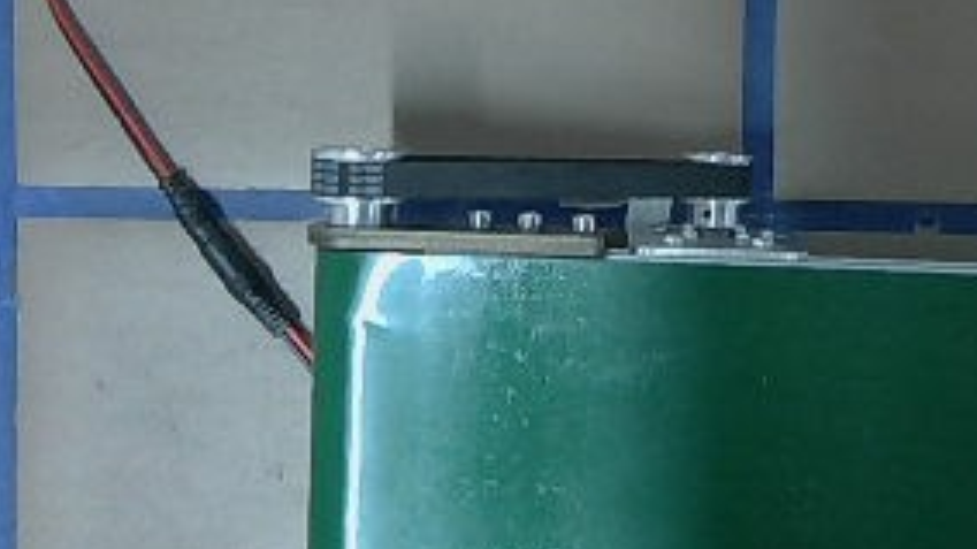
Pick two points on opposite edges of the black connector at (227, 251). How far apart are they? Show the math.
Physical size ≈ 6.3 cm
Opposite edges: (171, 176), (292, 337)
Size in pixels = sqrt((292 - 171)^2 + (337 - 176)^2) = 201 px
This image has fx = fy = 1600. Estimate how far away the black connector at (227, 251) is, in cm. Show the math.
Distance = focal length * physical size / size in pixels = 1600 * 6.3 / 201 = 50.1 cm
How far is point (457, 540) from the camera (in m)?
0.44
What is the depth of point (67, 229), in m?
0.51
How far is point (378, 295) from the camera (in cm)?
43.2
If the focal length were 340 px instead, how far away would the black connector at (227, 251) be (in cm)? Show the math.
Distance = focal length * physical size / size in pixels = 340 * 6.3 / 201 = 10.7 cm
